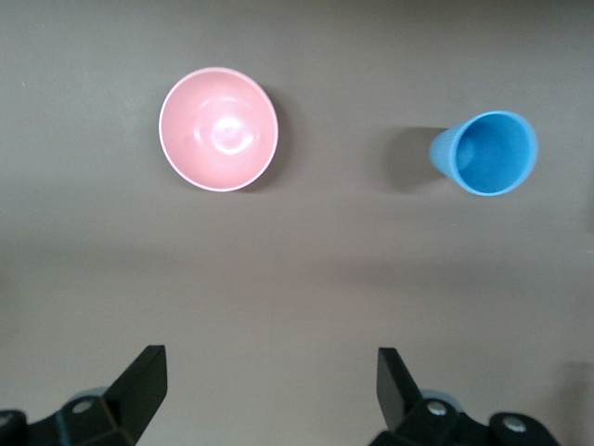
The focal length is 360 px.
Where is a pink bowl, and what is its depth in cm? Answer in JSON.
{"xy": [217, 120], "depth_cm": 44.2}
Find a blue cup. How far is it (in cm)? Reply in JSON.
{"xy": [487, 153], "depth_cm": 42.7}
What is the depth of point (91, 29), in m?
0.435
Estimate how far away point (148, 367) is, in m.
0.131
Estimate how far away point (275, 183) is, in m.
0.473
